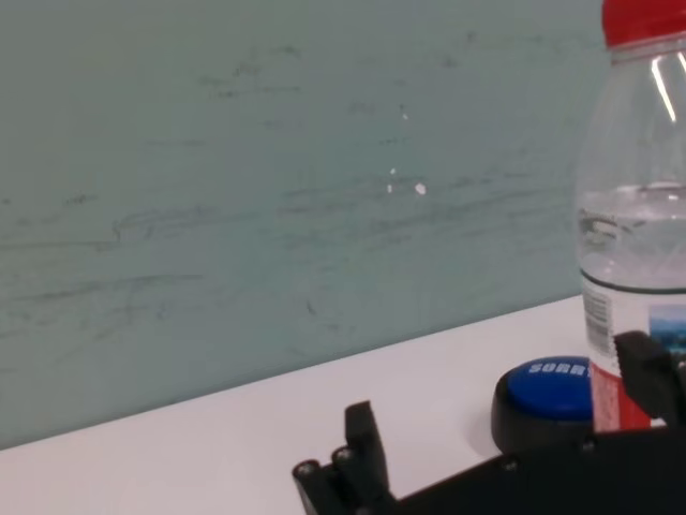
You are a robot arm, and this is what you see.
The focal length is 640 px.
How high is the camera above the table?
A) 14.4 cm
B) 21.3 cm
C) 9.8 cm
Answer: B)
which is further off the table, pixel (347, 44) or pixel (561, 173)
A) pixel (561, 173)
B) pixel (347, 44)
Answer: B)
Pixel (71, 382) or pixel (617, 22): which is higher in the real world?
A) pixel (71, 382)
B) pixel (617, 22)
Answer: B)
